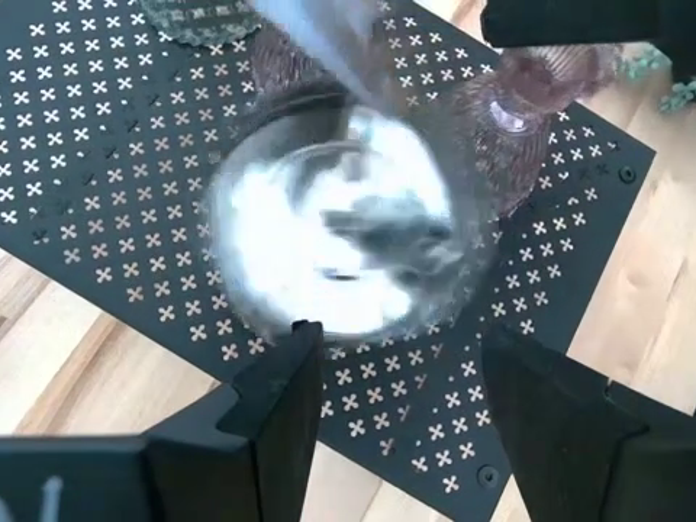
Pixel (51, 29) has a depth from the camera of 227 millimetres.
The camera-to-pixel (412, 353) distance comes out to 213 millimetres.
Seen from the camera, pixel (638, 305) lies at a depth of 378 millimetres.
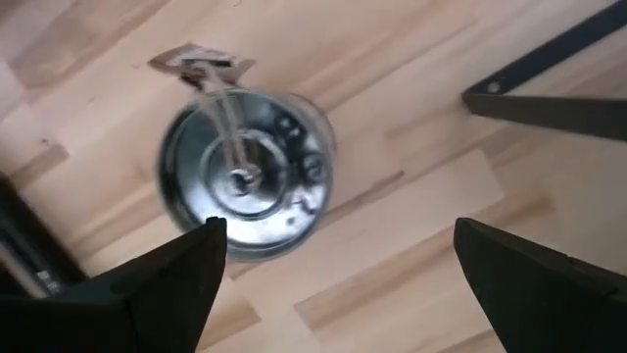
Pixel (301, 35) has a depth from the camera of 203 millimetres.
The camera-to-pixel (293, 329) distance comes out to 257 millimetres.
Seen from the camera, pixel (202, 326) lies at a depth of 88 millimetres.
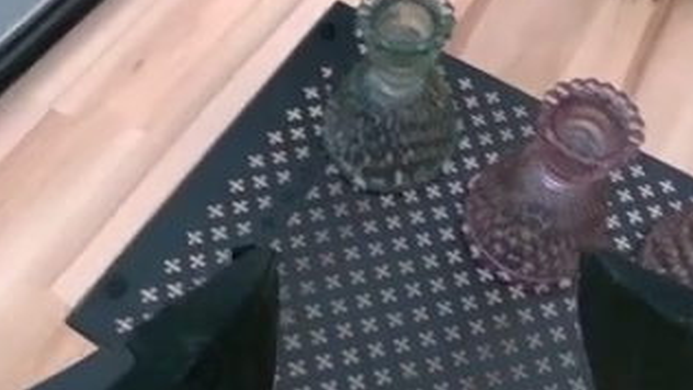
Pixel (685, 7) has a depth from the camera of 573 millimetres.
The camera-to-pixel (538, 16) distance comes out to 565 millimetres.
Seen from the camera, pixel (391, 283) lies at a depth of 318 millimetres.
